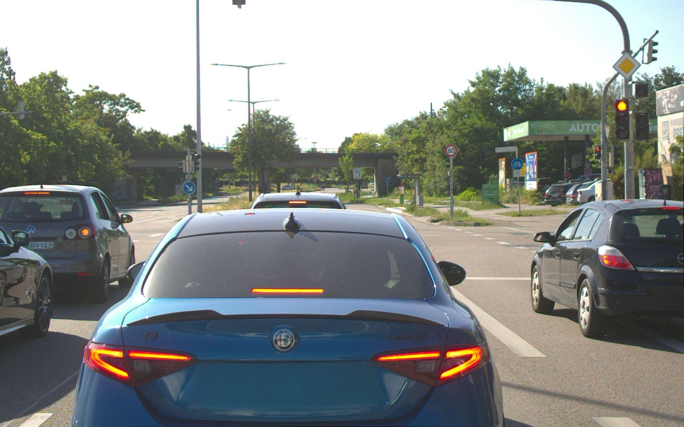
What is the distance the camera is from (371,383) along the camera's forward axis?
15.3 feet

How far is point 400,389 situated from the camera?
4.59 metres

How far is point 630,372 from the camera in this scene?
10479mm

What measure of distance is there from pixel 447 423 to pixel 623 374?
605 centimetres

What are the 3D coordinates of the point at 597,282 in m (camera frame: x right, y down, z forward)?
(2.74, 0.78, 12.97)

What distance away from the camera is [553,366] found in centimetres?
1079

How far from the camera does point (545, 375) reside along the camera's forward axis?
33.3 ft

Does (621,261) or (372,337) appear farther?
(621,261)

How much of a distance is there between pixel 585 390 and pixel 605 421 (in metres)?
1.20

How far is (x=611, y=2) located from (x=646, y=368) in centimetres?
1524

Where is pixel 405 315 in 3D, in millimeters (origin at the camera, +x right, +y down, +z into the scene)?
(260, 417, 4803)

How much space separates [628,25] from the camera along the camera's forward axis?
24.4m

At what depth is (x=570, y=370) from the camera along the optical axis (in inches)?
416

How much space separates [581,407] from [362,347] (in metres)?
4.60

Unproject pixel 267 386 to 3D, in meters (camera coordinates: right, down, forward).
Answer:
(-0.27, 0.65, 4.49)

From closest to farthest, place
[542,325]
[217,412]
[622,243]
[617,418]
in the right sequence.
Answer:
[217,412] < [617,418] < [622,243] < [542,325]

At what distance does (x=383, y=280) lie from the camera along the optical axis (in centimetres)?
502

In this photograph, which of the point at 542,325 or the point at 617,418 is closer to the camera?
the point at 617,418

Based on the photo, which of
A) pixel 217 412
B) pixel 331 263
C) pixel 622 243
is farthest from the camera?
pixel 622 243

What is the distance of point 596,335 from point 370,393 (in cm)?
839

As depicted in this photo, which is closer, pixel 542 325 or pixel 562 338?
pixel 562 338

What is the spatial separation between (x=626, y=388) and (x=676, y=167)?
4840 centimetres

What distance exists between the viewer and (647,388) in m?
9.68
